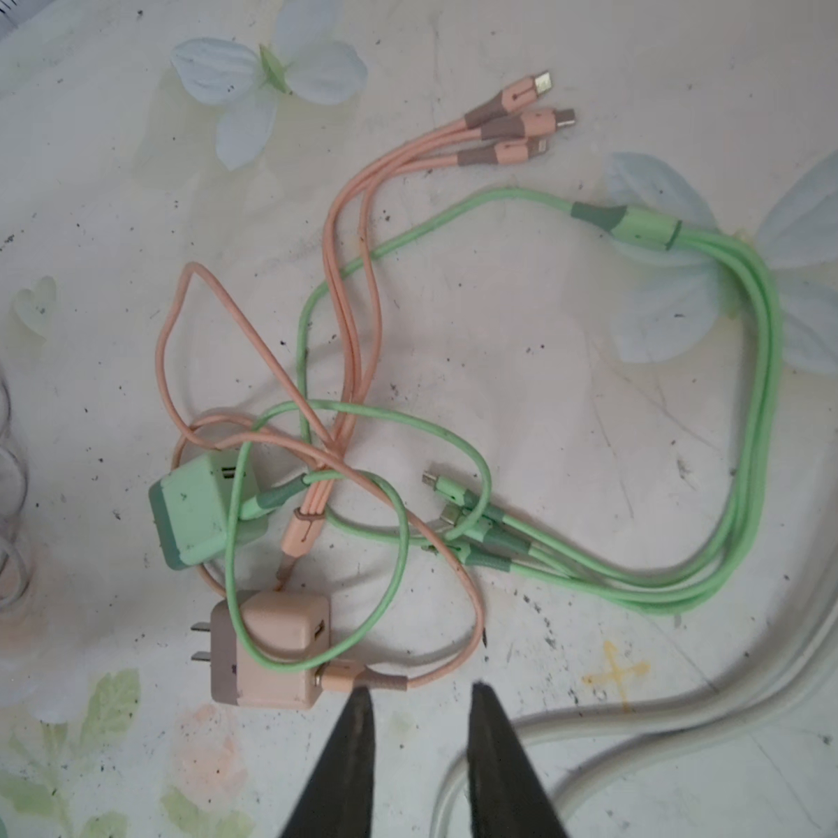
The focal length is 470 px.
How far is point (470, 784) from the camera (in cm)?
8.2
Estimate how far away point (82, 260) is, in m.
0.274
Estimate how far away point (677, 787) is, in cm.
18.1
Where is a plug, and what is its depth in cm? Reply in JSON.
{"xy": [188, 498], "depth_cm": 21.0}
